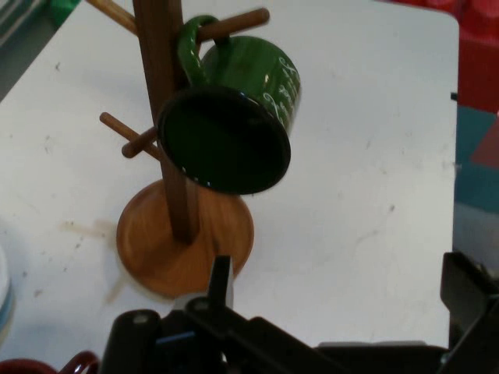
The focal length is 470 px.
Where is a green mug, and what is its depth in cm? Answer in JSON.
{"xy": [224, 128], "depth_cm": 31.1}
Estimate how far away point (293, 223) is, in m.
0.54
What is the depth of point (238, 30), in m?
0.27
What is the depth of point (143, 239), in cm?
50.4
